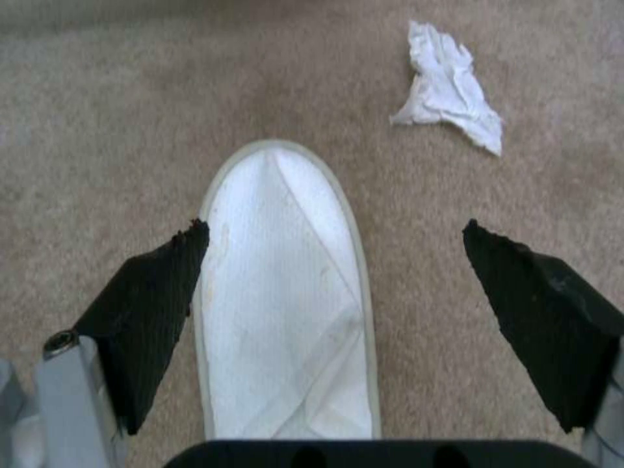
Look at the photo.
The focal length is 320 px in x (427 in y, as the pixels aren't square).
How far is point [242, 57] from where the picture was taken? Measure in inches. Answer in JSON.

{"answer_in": 12.5}

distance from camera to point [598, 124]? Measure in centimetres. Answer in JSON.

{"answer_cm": 28.9}

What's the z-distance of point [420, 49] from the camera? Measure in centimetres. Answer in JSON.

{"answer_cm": 30.3}

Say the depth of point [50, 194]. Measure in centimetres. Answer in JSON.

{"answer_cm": 24.7}

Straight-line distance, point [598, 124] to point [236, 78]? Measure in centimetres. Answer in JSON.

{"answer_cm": 33.8}

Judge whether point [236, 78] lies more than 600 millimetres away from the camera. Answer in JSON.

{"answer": false}

